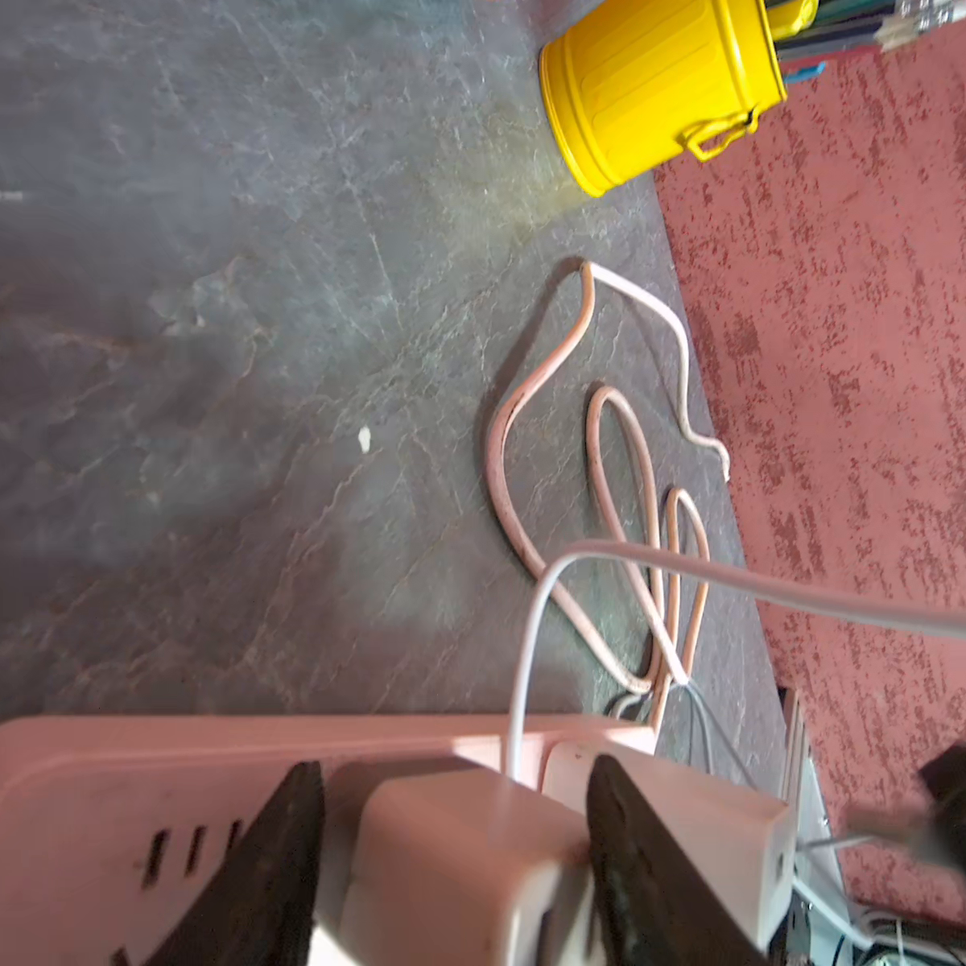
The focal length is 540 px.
* **remaining stroke from fingertips to the yellow bucket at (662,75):** 11.6 inches
* **the yellow bucket lateral side relative to the gripper:** right
